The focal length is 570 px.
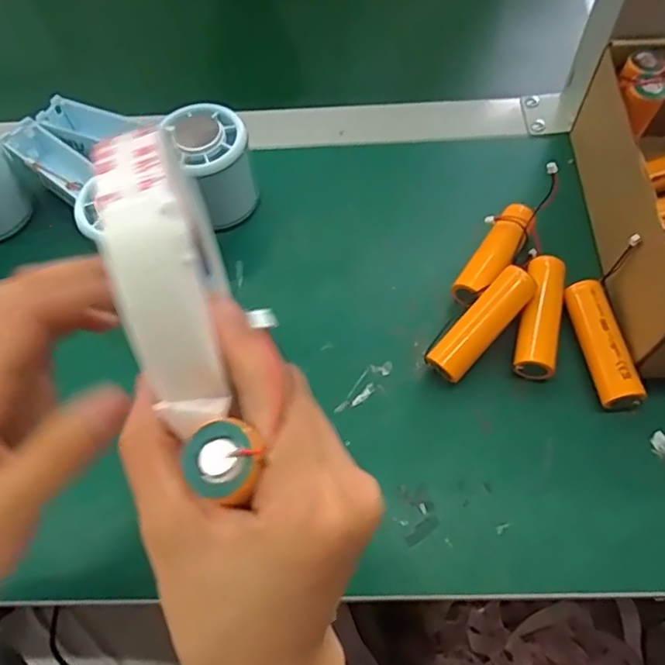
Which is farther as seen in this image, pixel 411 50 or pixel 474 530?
pixel 411 50

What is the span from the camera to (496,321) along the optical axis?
319 millimetres

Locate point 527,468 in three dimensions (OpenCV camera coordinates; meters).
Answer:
(0.103, 0.072, 0.303)

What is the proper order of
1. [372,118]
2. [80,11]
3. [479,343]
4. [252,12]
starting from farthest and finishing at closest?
[252,12] → [80,11] → [372,118] → [479,343]

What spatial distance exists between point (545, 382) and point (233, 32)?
106.6 centimetres

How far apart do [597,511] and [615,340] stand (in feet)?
0.296

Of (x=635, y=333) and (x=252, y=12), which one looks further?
(x=252, y=12)

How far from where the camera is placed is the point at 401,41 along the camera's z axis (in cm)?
126.1

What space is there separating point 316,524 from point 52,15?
1.000m

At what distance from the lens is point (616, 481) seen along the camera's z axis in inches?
11.67

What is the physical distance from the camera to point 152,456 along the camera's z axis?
166 mm

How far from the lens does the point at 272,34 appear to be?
3.890 feet

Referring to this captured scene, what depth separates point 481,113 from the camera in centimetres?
42.2

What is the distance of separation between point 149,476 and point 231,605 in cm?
4.3

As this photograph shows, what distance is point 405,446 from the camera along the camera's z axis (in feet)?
1.015

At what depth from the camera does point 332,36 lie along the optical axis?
1.246 metres

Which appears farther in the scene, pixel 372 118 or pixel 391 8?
pixel 391 8

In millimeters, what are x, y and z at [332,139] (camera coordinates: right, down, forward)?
(0, -143, 424)

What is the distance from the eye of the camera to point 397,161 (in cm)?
40.7

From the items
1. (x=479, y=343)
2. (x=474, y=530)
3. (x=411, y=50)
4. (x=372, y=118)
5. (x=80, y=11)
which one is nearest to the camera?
(x=474, y=530)

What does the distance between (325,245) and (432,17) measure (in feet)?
3.451

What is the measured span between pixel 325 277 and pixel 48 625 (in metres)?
0.316

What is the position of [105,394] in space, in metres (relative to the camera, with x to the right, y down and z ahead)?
(-0.075, 0.021, 0.189)
